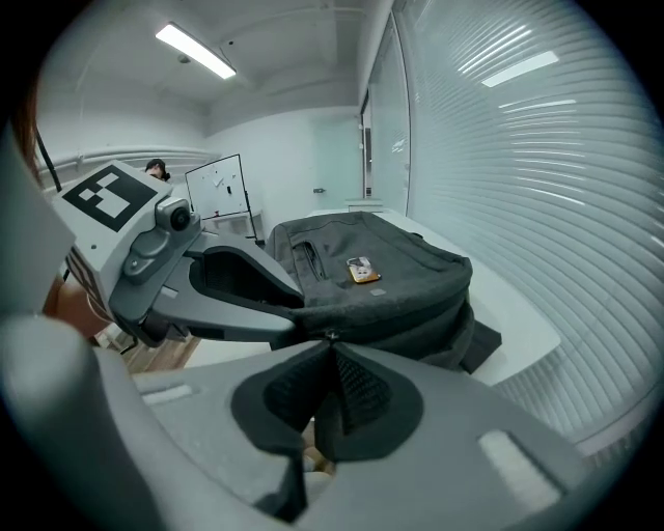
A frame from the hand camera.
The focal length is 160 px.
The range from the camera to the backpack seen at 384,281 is 25cm.
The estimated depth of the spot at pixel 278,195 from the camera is 283cm.
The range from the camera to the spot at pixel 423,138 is 58cm.
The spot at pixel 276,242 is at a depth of 37cm.
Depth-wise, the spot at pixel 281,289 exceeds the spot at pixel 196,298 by 5cm.
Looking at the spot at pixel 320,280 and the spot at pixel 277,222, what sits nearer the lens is the spot at pixel 320,280.
